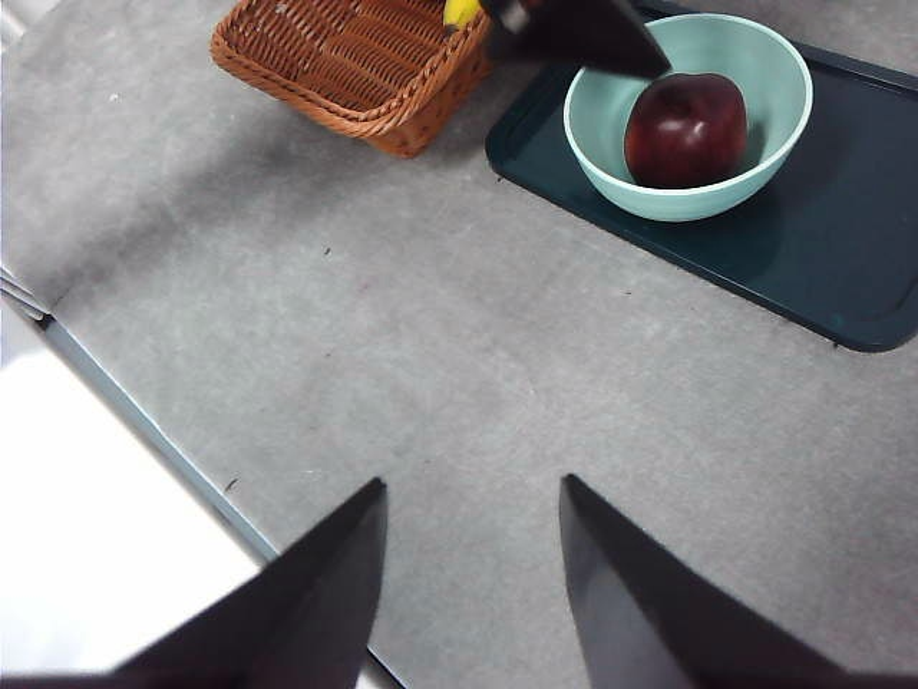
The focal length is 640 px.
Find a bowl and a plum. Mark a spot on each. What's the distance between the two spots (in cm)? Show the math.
Bowl: pixel (773, 85), depth ≈ 34.0 cm
Plum: pixel (686, 129), depth ≈ 32.2 cm
Offset across the image ≈ 6.0 cm
Depth offset = 34.0 - 32.2 = 1.8 cm
Straight-line distance = √(offset across the image² + depth offset²) = √(6.0² + 1.8²) = 6.3 cm
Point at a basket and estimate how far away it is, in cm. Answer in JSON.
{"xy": [344, 56], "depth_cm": 49.4}
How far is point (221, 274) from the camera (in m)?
0.441
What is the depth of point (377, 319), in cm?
39.1
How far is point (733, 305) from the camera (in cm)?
33.8
